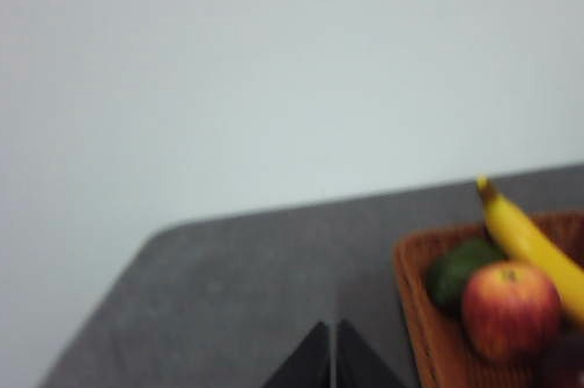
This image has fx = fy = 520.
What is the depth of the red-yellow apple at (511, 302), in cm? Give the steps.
Physical span: about 7.2 cm
Opposite edges: (511, 261), (511, 362)
Span in pixels = 362 - 261 = 101 px
Depth = focal length * physical span / span in pixels = 520 * 7.2 / 101 = 37.1 cm
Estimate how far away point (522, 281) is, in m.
0.370
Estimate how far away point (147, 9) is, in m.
0.642
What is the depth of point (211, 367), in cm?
45.4
